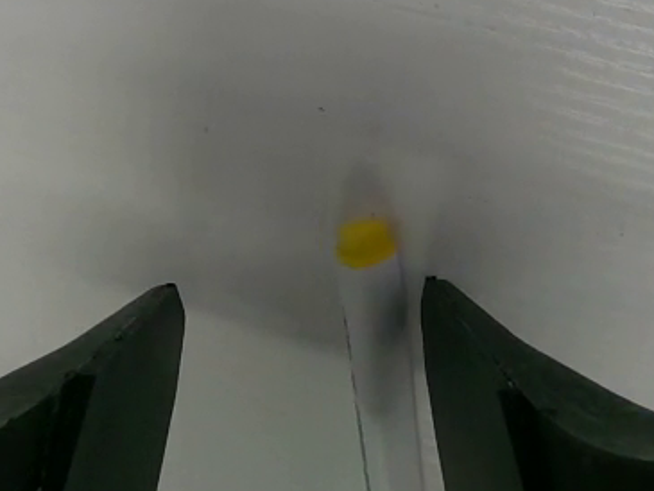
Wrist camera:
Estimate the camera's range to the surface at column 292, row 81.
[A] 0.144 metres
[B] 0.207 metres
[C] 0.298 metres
[A]
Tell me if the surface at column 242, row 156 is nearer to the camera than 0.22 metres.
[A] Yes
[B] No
[A]
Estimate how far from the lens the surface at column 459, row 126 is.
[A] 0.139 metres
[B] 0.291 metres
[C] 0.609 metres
[A]
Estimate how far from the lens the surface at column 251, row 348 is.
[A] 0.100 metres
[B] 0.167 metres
[B]
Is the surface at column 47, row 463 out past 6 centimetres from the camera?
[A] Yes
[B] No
[A]
